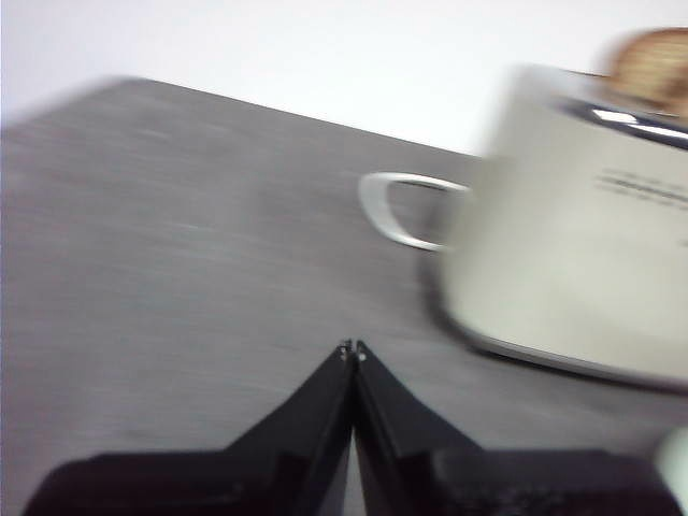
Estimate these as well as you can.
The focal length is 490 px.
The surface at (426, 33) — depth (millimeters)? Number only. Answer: 713
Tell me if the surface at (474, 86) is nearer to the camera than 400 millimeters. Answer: nope
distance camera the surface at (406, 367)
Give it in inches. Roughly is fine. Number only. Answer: 13
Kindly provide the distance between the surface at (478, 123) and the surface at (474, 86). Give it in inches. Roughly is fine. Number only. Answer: 2
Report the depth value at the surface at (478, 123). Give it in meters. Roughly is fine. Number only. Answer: 0.78
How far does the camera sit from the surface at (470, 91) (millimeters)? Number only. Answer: 755
